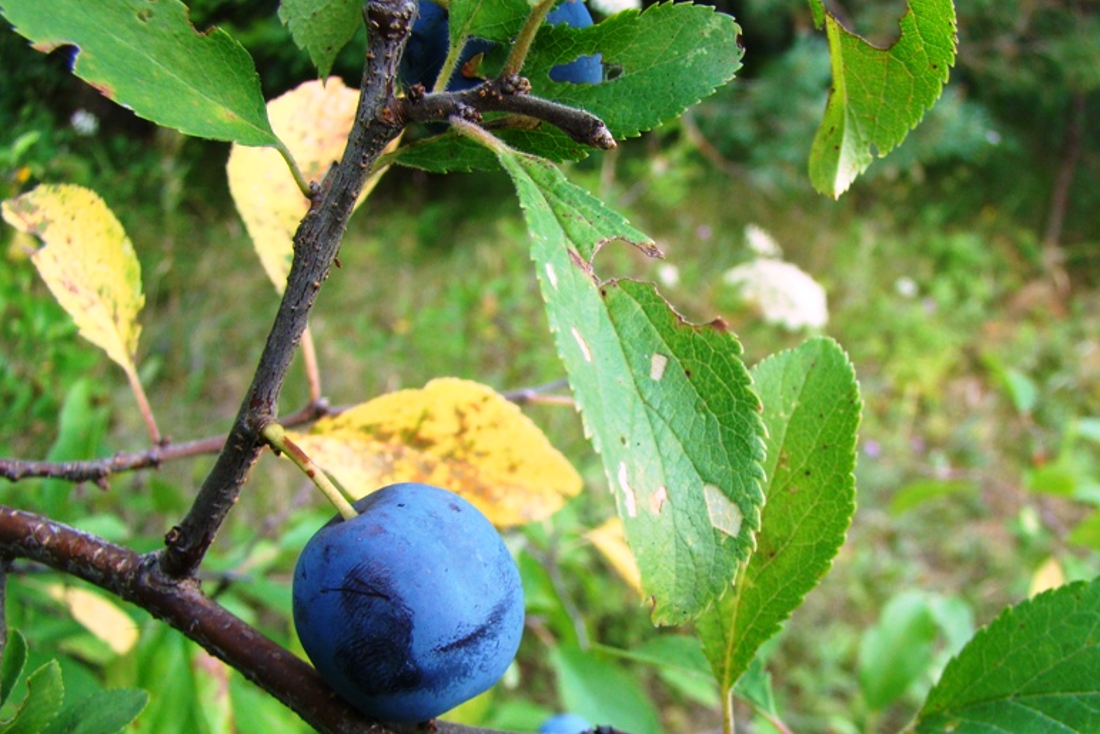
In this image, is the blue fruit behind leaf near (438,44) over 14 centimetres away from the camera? No
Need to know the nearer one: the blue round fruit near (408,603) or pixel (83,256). The blue round fruit near (408,603) is nearer.
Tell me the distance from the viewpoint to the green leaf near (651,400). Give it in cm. About 6.6 centimetres from the camera.
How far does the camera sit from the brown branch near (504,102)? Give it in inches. Maybe 2.7 inches.
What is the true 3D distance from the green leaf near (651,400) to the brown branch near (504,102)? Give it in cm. About 1.9 centimetres.
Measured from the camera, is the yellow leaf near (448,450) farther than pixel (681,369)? Yes
